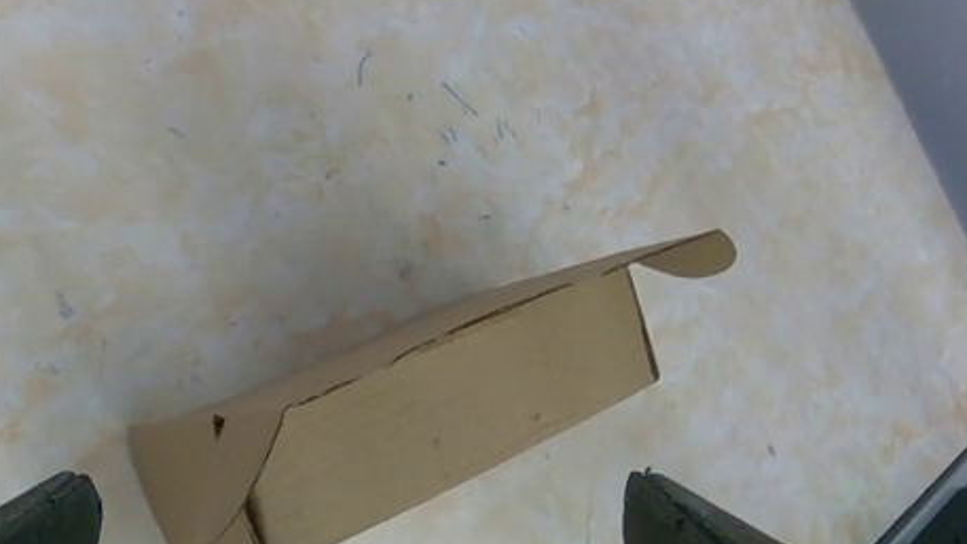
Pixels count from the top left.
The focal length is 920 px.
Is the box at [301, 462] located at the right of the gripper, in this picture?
No

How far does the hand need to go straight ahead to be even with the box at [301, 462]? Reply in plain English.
Estimated 77 mm.

